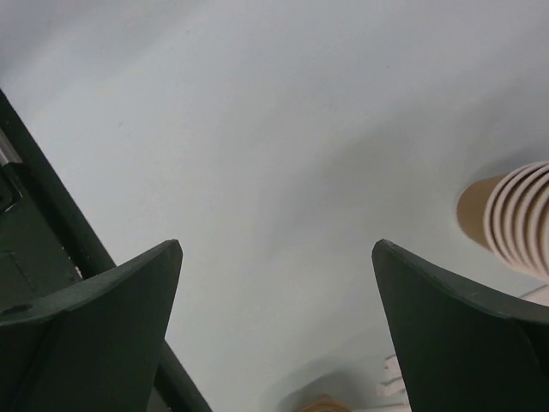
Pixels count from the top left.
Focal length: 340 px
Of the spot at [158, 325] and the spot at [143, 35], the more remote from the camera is the spot at [143, 35].
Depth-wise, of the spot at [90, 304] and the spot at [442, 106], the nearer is the spot at [90, 304].
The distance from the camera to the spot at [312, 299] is 14.3 inches.
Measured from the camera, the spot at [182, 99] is 14.3 inches away.
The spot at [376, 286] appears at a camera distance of 14.0 inches.
